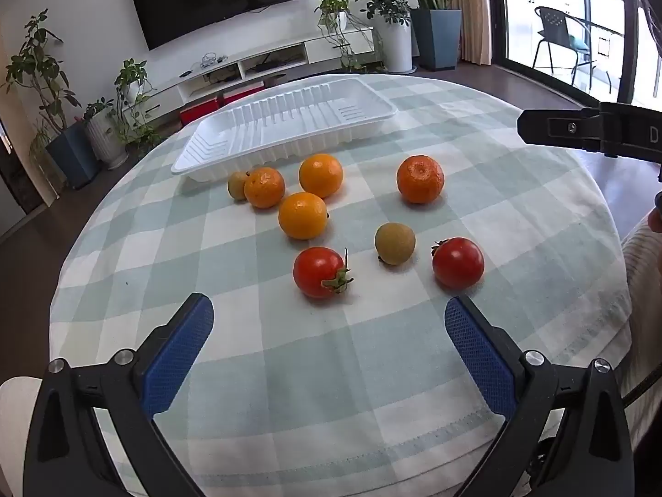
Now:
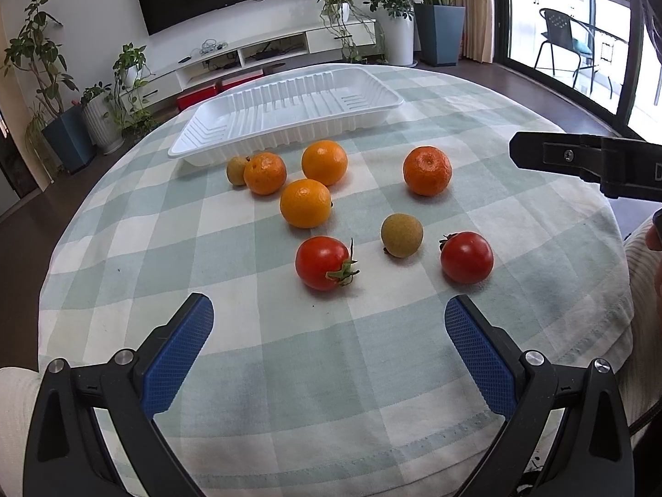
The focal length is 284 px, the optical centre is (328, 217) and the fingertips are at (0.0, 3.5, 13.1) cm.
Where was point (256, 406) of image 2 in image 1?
[258, 409]
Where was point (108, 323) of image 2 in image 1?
[117, 334]
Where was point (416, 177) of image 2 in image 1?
[409, 186]
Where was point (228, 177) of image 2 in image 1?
[230, 192]
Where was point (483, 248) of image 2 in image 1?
[474, 254]
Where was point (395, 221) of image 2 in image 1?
[388, 229]
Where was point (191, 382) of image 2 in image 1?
[196, 387]
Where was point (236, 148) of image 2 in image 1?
[236, 163]
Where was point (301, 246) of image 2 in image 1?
[298, 257]
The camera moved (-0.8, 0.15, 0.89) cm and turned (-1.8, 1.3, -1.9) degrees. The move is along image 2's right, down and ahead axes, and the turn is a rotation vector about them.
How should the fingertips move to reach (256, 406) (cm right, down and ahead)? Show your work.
Match in image 1: (258, 409)
Lens distortion: too large to triangulate
Estimated depth ≈ 12.8 cm
Right of the camera ≈ -4.0 cm
Down from the camera ≈ 10.5 cm
From the fingertips = (right, down, depth) − fingertips = (-4.0, 10.5, 12.8) − (0.0, 3.5, 13.1) = (-4.0, 7.0, -0.3) cm
Between the fingers? no
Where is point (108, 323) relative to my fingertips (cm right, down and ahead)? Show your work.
Match in image 1: (117, 334)
Lens distortion: too large to triangulate
Estimated depth ≈ 17.5 cm
Right of the camera ≈ -18.7 cm
Down from the camera ≈ 9.1 cm
From the fingertips = (right, down, depth) − fingertips = (-18.7, 9.1, 17.5) − (0.0, 3.5, 13.1) = (-18.7, 5.6, 4.4) cm
Between the fingers? no
